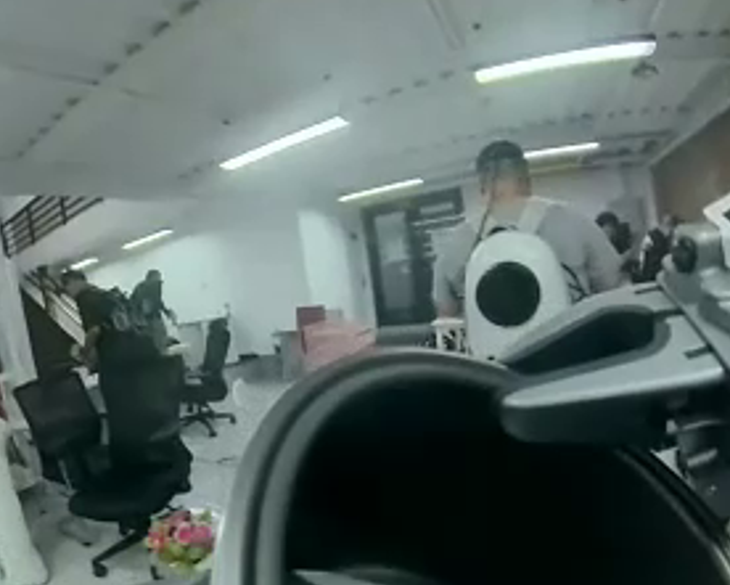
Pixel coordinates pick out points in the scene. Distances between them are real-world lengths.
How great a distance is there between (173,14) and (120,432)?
235.6cm

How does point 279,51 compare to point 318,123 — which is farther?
point 318,123

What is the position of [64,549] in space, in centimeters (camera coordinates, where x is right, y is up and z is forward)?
(-163.2, -140.5, 151.2)

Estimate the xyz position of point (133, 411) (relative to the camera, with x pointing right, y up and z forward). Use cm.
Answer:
(-117.2, -58.6, 175.2)

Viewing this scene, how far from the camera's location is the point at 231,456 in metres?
2.946

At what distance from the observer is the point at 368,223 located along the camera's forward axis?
256.23 inches

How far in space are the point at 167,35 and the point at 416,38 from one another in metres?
1.739

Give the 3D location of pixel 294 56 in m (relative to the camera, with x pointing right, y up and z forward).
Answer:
(-0.429, 1.732, 2.815)

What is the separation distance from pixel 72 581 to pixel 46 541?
0.534 meters

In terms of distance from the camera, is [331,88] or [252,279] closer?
[331,88]

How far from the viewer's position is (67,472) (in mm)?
1515

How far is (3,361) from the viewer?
2.224m

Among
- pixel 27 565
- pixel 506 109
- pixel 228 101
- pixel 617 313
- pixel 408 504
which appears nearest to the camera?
pixel 408 504

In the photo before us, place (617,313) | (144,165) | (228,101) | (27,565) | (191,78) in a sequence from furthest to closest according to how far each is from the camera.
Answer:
(144,165), (228,101), (191,78), (27,565), (617,313)

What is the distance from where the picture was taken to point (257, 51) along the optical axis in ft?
8.554

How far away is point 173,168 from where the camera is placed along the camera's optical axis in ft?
14.003

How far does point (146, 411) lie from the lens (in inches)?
69.33

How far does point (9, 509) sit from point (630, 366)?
2322 mm

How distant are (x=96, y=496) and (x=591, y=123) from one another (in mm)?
6763

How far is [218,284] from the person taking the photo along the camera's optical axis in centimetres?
545.0

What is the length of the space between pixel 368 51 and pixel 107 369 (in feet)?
9.464

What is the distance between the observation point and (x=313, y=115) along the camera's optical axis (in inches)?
154.29

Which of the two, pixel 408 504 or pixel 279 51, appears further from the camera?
pixel 279 51
